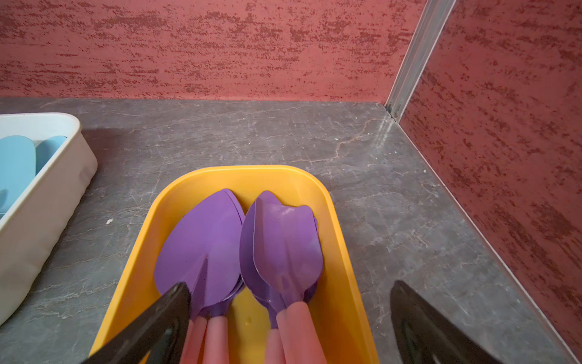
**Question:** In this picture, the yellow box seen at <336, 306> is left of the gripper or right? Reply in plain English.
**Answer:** The yellow box seen at <336, 306> is positioned to the gripper's right.

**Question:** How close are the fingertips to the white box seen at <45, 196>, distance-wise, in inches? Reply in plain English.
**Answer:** Distance from the claw tips to the white box seen at <45, 196> is estimated at 10.4 inches.

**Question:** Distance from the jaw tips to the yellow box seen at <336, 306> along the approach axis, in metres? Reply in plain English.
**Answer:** Projected onto the approach axis, the distance from the fingertips to the yellow box seen at <336, 306> comes to 0.041 metres.

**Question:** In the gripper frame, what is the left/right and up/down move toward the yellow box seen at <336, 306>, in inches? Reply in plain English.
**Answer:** To line the gripper up with the yellow box seen at <336, 306> in its own frame, it should move 1.5 inches right and 2.8 inches down.

